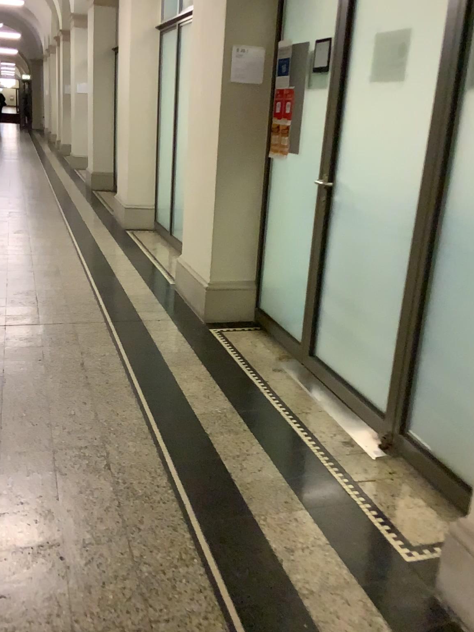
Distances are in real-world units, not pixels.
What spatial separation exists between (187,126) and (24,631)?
141 inches

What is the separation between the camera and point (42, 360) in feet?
11.4

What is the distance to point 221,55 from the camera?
403 centimetres

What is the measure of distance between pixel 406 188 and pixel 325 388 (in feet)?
3.73

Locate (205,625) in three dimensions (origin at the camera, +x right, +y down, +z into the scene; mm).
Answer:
(-84, 833, 1781)

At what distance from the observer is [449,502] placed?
2428 millimetres

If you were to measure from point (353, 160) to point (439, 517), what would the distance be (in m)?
1.74

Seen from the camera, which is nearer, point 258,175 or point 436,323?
point 436,323

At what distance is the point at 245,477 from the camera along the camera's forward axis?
8.25 ft

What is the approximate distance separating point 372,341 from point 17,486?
1.65m

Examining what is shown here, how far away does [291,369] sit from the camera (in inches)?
141

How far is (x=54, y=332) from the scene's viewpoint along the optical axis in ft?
12.8

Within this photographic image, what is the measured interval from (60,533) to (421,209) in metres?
1.75

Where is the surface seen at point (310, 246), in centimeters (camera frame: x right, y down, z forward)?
(40, -37, 351)

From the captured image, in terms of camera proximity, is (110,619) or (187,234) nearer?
(110,619)

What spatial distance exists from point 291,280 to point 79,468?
2.08 meters

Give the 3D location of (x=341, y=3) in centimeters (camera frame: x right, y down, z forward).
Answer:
(50, -151, 312)

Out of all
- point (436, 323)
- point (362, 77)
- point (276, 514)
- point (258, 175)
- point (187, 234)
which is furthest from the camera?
point (187, 234)

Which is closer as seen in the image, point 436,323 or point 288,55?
point 436,323

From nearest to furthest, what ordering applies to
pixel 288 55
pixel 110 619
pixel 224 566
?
pixel 110 619, pixel 224 566, pixel 288 55

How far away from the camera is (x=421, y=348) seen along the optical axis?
8.87ft

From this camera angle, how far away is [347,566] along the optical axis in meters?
2.05

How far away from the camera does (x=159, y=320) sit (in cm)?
426
